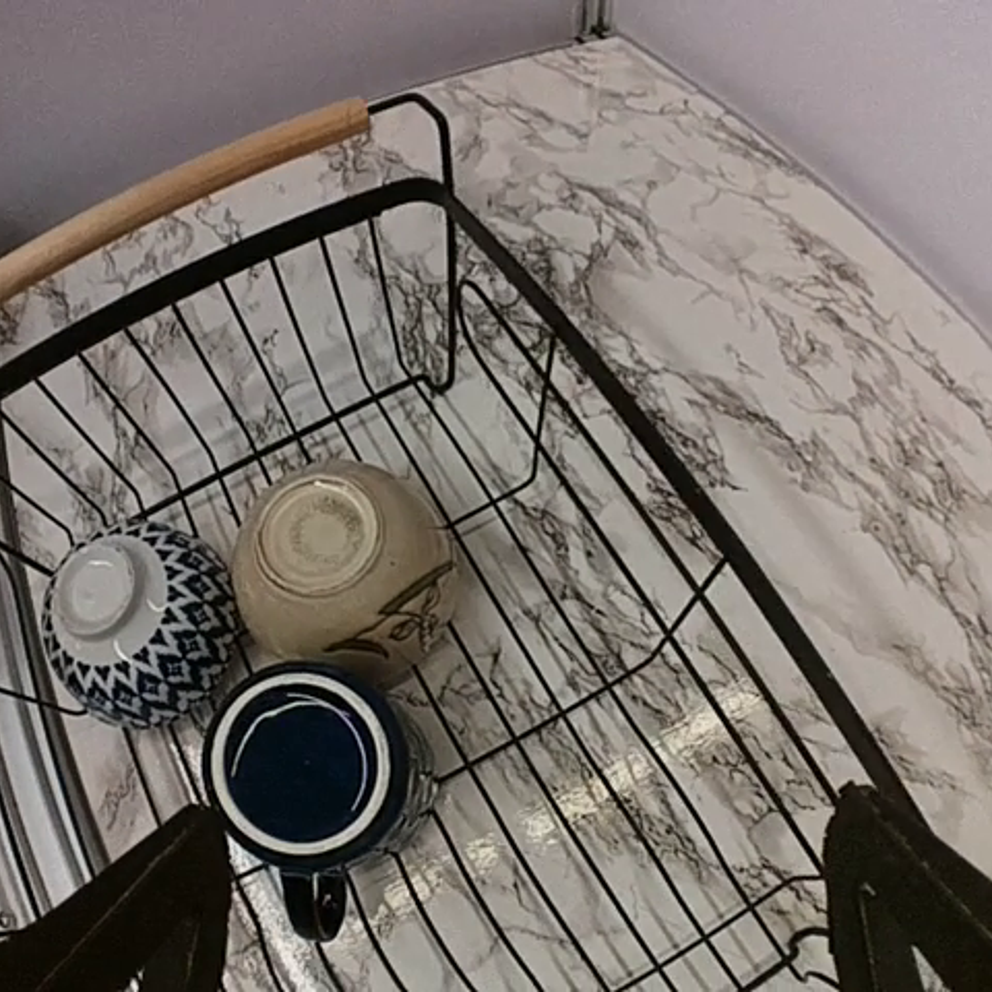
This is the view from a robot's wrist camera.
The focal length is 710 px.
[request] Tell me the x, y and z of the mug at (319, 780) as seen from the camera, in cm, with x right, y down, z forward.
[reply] (-7.2, 10.6, 24.0)
